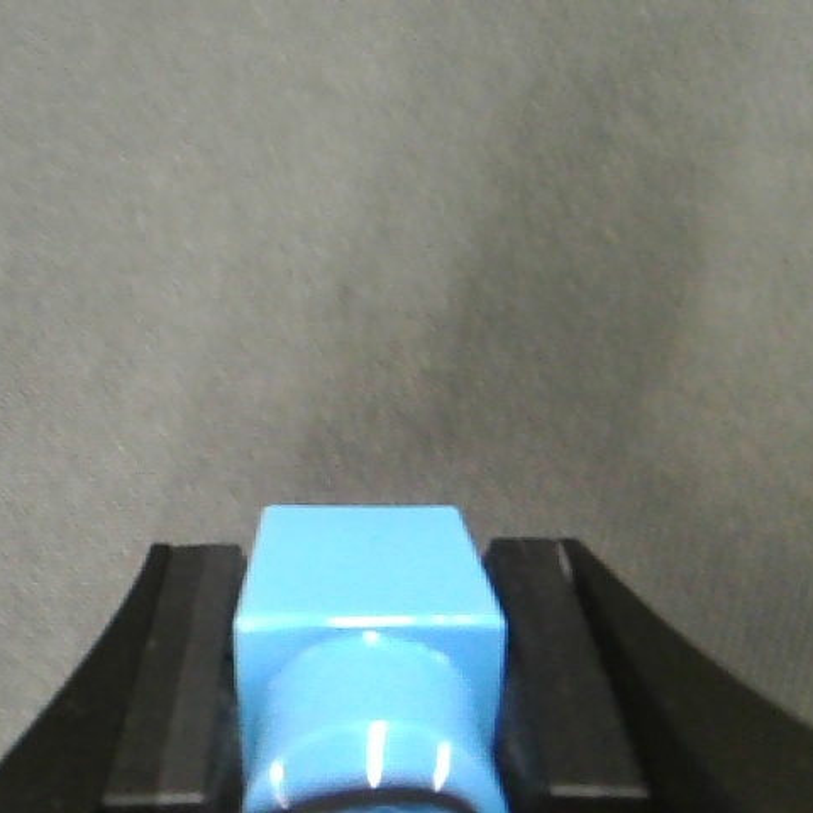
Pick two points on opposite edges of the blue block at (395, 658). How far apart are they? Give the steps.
Physical span ≈ 2.9 cm
Edges: (234, 658), (505, 658)
Apparent span = 505 − 234 = 271 px
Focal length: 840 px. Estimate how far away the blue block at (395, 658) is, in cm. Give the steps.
Distance from the camera = focal length × physical span / apparent span = 840 × 2.9 / 271 = 9.0 cm
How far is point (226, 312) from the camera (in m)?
0.234
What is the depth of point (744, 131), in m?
0.225
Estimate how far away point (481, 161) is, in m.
0.231
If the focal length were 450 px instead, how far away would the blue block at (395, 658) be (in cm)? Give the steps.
Distance from the camera = focal length × physical span / apparent span = 450 × 2.9 / 271 = 4.8 cm
